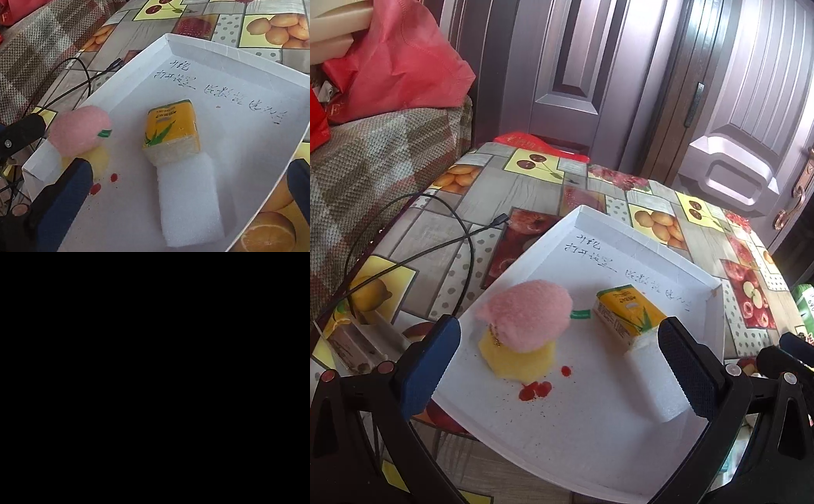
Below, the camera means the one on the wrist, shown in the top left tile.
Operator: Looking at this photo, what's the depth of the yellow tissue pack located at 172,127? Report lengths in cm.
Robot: approximately 23.3 cm
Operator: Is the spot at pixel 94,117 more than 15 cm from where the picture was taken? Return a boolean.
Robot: true
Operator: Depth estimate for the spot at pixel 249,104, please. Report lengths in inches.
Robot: approximately 10.3 in
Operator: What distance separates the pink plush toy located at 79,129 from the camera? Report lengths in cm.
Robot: approximately 25.2 cm
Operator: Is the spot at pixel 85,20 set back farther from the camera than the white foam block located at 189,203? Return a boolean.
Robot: true
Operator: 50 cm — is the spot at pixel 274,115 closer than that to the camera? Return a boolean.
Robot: true
